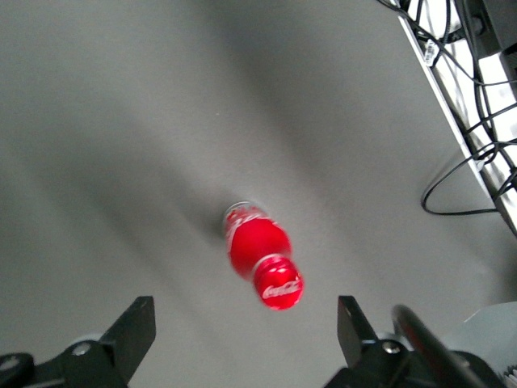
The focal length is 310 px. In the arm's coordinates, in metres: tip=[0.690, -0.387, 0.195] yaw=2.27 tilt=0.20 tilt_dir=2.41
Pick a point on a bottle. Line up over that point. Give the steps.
Bottle: at (259, 248)
Going straight down, the gripper lands at: (229, 257)
Gap right in the picture ≈ 0.019 m
Gap up in the picture ≈ 0.010 m
Picture right, in the arm's axes = (cos(yaw), sin(yaw)) = (cos(2.27), sin(2.27)) = (-0.644, 0.765)
Picture up, in the arm's axes = (-sin(yaw), cos(yaw)) = (-0.765, -0.644)
Move = gap right × picture right + gap up × picture up = 0.019 × (-0.644, 0.765) + 0.010 × (-0.765, -0.644) = (-0.020, 0.008) m
Target = tip + move = (0.690, -0.387) + (-0.020, 0.008) = (0.670, -0.379) m
Length of the move = √((-0.020)² + 0.008²) = 0.022 m
Lined up before moving (within 0.02 m)? 0.022 ≥ 0.02, so no
